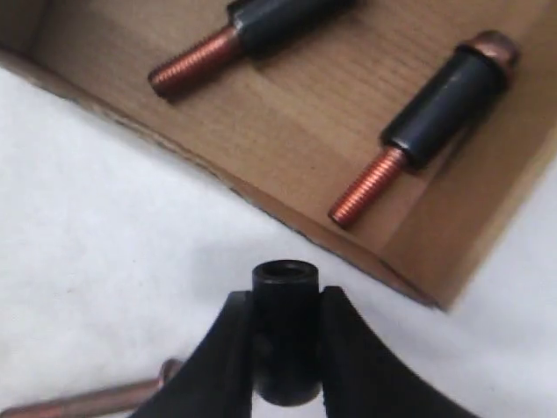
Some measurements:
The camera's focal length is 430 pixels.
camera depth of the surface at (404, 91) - 13.6 cm
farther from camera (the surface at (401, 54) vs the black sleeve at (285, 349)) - the surface at (401, 54)
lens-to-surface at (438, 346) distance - 15.1 cm
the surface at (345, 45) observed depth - 13.4 cm
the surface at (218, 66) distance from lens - 12.9 cm
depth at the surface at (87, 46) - 12.9 cm
